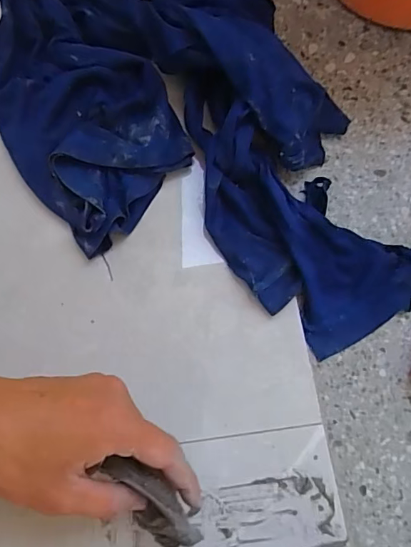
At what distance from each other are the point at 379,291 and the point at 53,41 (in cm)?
33.3

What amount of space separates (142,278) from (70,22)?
228 mm

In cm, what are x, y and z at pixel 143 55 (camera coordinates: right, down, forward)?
(-5.3, -18.1, 38.0)

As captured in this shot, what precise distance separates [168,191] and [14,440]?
0.740 feet

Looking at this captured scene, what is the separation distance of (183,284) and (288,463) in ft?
0.497

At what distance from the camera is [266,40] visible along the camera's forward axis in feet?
1.176

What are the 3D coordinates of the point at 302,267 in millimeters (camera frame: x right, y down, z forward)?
(74, -5, 364)

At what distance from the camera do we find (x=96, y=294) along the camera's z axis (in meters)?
0.360

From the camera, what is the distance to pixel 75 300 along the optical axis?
0.357 metres

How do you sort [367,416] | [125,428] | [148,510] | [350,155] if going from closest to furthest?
[125,428] → [148,510] → [367,416] → [350,155]

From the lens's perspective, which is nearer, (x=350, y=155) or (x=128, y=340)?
(x=128, y=340)

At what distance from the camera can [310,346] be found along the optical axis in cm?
36.4

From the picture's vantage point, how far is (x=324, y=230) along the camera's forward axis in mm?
358

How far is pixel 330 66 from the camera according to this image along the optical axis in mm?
432

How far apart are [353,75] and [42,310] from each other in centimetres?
34.5

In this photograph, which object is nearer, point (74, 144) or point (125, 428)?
point (125, 428)

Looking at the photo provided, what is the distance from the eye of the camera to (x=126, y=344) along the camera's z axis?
352mm

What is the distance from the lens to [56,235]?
36.6cm

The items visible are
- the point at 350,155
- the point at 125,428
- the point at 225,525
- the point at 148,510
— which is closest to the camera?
the point at 125,428

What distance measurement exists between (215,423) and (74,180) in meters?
0.217

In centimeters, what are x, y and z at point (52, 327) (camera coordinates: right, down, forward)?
(-12.0, 4.3, 35.1)

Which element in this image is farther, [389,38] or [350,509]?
[389,38]

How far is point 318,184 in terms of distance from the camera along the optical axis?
398mm
